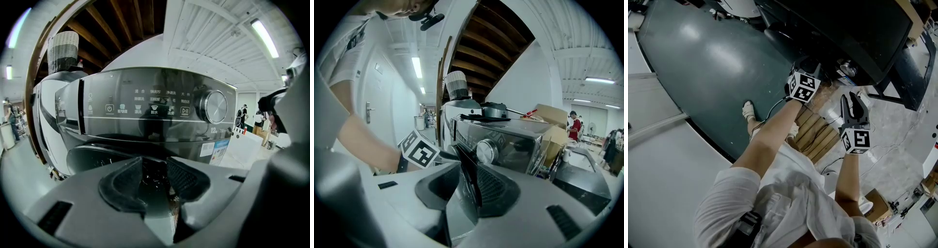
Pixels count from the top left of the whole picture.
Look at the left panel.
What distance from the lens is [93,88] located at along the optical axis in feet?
0.394

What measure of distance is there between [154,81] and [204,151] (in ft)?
0.606

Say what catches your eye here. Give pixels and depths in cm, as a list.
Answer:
- washing machine (146, 103): 12.8 cm
- control panel (155, 108): 12.9 cm

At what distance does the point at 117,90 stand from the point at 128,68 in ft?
0.159

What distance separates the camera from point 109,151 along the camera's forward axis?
0.116 metres

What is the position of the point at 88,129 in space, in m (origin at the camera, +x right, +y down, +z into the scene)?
(-0.155, 0.013, 0.139)

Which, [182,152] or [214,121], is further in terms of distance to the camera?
[182,152]

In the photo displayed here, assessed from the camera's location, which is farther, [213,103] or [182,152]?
[182,152]

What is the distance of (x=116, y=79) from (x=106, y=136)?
0.390 feet

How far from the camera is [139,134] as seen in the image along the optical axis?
0.139 m

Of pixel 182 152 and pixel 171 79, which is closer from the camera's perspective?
pixel 171 79

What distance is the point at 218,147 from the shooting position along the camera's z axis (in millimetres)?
143

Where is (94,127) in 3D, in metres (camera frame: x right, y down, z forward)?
(-0.133, 0.009, 0.138)

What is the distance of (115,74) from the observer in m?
0.116

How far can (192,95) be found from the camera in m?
0.124

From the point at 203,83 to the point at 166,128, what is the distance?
0.399 ft

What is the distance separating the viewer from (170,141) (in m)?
0.141

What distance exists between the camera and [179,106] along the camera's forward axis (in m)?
0.128
